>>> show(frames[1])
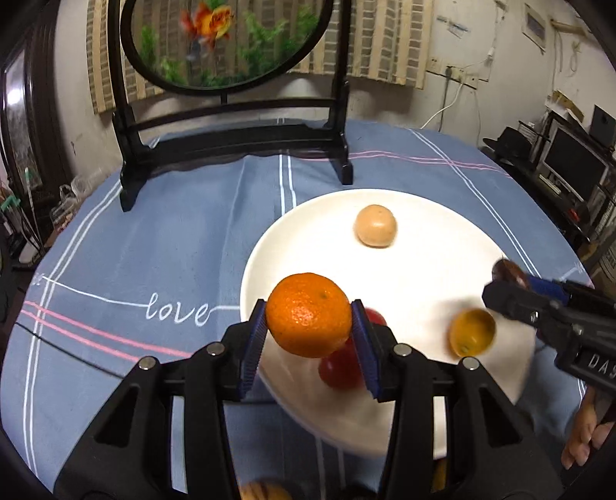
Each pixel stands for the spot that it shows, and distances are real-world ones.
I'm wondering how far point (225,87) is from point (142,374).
About 342mm.
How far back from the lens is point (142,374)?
About 56mm.
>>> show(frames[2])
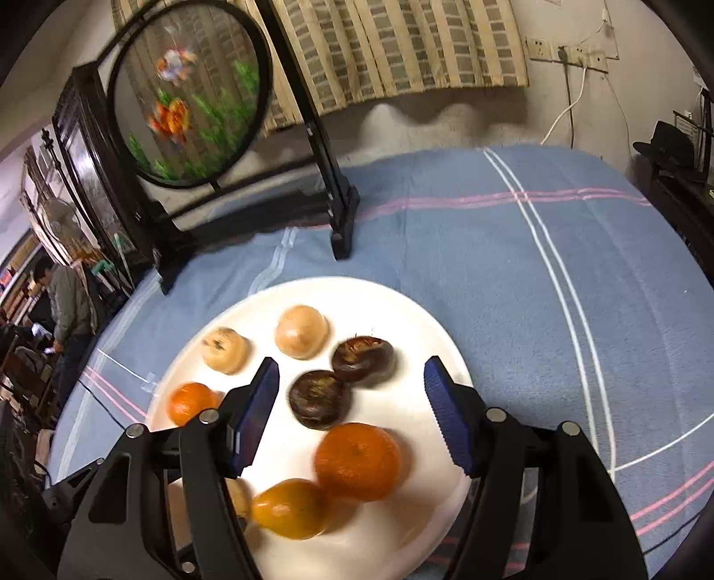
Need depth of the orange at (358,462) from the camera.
About 110mm.
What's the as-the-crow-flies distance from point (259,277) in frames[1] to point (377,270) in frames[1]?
About 107mm.
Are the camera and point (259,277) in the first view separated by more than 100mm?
Yep.
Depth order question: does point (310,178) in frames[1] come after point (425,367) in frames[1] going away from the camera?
Yep.
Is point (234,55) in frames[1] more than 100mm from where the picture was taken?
Yep.
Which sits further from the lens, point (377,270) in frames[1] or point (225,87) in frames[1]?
Point (225,87) in frames[1].
